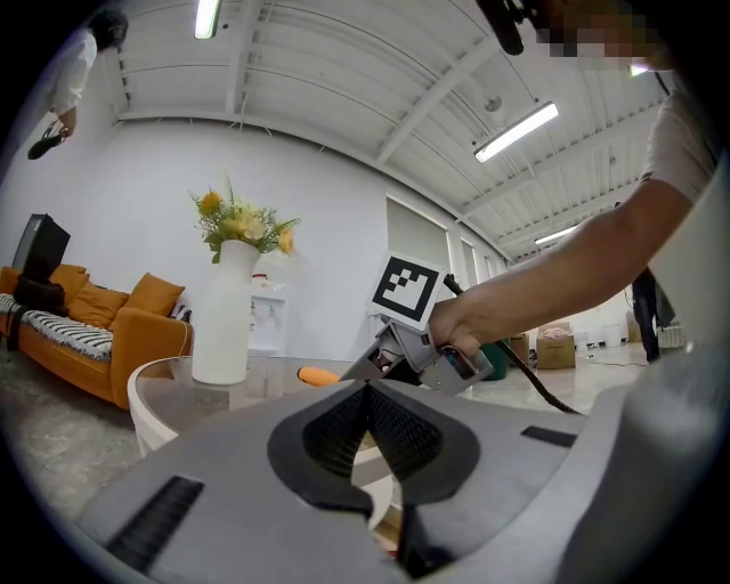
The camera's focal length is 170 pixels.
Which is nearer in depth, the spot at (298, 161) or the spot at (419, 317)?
the spot at (419, 317)
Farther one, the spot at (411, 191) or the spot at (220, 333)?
the spot at (411, 191)
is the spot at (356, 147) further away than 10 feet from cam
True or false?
false
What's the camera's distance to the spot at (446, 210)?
10.0 feet
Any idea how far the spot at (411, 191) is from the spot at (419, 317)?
10.1 feet
